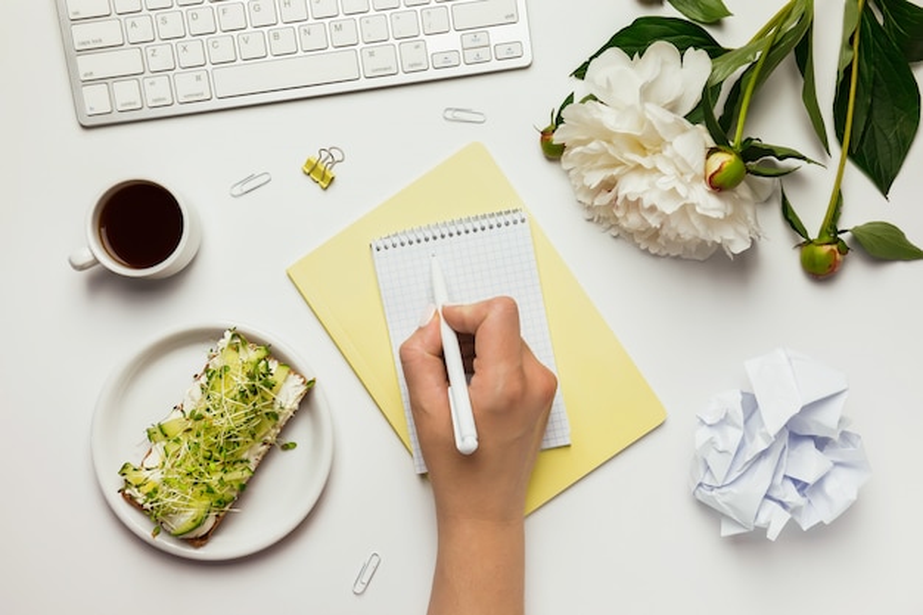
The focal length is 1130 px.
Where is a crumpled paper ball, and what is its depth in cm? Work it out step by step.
Pixel: (779, 449)
Edges: (733, 534), (822, 365)
Size in the image = sqrt((822 - 733)^2 + (534 - 365)^2) = 191 px
True size: about 11.8 cm
Distance from the camera = focal length * true size / size in the image = 1130 * 11.8 / 191 = 69.8 cm
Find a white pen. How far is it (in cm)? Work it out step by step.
Pixel: (454, 372)
Edges: (434, 254), (469, 453)
Size in the image = sqrt((469 - 434)^2 + (453 - 254)^2) = 202 px
True size: about 11.8 cm
Distance from the camera = focal length * true size / size in the image = 1130 * 11.8 / 202 = 66.0 cm
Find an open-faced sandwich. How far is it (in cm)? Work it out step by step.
Pixel: (214, 438)
Edges: (154, 531), (272, 354)
Size in the image = sqrt((272 - 154)^2 + (531 - 354)^2) = 213 px
True size: about 12.9 cm
Distance from the camera = focal length * true size / size in the image = 1130 * 12.9 / 213 = 68.4 cm
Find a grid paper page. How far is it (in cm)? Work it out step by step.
Pixel: (466, 280)
Edges: (419, 230), (569, 443)
Size in the image = sqrt((569 - 419)^2 + (443 - 230)^2) = 261 px
True size: about 16.5 cm
Distance from the camera = focal length * true size / size in the image = 1130 * 16.5 / 261 = 71.4 cm
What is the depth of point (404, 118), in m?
0.713
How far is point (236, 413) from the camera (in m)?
0.685
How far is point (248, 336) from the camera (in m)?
0.697
